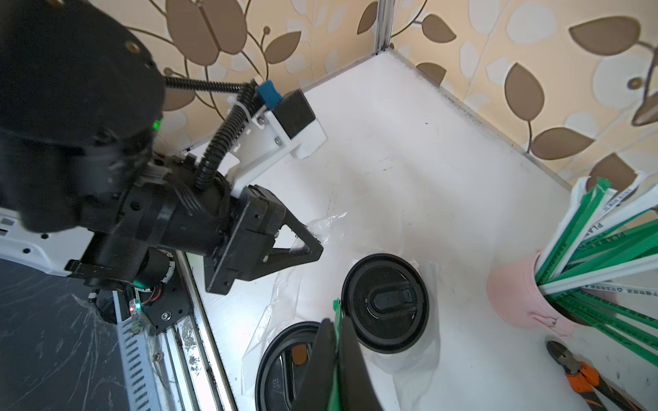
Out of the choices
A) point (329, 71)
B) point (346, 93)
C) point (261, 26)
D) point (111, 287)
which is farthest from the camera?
point (329, 71)

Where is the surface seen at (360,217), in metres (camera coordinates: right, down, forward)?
(0.054, 0.030, 0.464)

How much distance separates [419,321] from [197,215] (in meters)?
0.23

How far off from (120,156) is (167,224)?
0.168ft

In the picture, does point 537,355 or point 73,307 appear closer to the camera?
point 537,355

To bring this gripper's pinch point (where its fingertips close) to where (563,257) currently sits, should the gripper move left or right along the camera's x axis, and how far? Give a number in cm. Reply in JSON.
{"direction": "right", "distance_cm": 28.6}

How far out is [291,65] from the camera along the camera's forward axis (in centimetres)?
64.4

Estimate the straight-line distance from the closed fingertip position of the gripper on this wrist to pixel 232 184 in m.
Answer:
0.13

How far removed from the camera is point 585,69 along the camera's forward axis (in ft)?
1.28

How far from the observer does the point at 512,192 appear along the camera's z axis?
1.557 feet

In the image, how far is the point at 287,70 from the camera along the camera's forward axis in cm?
64.6

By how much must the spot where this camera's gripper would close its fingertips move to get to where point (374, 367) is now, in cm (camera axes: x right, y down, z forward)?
(6.1, 18.7, 25.8)

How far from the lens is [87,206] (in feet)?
0.44

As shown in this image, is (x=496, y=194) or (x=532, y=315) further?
(x=496, y=194)

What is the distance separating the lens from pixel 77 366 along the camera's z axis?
0.37 m

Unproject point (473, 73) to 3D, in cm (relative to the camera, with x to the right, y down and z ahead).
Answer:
(33.6, -28.7, 55.3)

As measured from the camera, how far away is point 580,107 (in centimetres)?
41.9

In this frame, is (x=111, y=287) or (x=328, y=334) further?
(x=111, y=287)

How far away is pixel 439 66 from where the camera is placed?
0.62 meters

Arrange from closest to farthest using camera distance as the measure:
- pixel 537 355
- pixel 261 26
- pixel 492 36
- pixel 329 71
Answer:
pixel 537 355
pixel 492 36
pixel 261 26
pixel 329 71

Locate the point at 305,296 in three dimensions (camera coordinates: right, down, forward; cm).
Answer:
(-5.0, 15.6, 40.4)

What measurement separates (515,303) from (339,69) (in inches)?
27.65

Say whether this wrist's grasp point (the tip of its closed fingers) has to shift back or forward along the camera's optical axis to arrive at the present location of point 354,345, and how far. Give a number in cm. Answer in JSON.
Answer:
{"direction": "back", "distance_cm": 2.2}

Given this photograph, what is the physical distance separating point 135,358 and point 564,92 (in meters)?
0.86

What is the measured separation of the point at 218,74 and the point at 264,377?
0.60 meters

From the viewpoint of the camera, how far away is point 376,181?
501mm

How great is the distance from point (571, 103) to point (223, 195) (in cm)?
60.5
